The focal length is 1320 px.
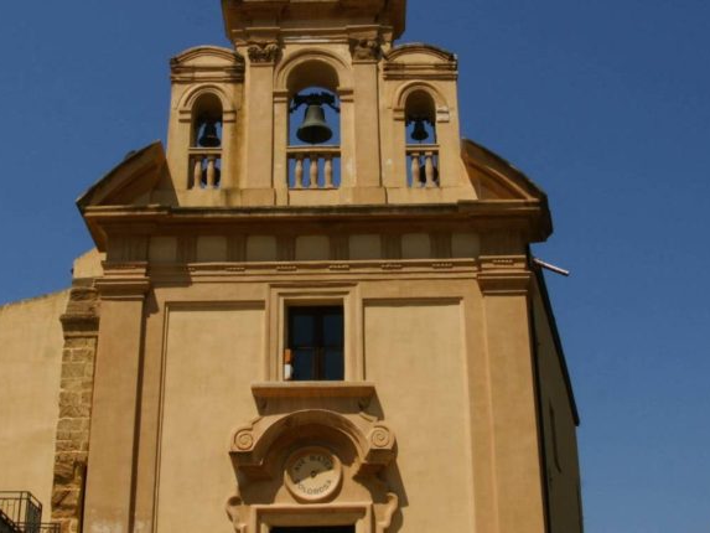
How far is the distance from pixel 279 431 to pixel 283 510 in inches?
44.0

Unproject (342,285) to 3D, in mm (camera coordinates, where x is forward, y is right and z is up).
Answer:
(20127, -190, -294)

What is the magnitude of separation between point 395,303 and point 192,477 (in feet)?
13.2

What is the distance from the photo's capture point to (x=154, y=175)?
2104cm

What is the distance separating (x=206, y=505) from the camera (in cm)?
1885

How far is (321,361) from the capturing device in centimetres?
1988

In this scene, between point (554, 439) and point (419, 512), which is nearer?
point (419, 512)

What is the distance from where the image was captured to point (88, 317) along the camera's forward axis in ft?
69.3

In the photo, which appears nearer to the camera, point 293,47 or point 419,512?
point 419,512

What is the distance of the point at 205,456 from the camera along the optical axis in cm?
1915

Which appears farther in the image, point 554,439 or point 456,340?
point 554,439

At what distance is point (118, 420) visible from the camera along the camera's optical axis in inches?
761

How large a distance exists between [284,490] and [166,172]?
560cm

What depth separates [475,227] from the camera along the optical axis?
2047 centimetres

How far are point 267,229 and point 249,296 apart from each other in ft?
3.74

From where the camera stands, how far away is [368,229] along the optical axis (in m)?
20.5

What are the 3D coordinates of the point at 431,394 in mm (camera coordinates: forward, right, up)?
(19492, 1135, -1896)

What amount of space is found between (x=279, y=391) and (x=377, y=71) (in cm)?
588

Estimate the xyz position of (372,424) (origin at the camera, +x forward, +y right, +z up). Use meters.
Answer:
(19.12, 0.25, -2.29)

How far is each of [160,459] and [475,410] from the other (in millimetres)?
4659

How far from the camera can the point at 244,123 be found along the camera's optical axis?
21583 millimetres
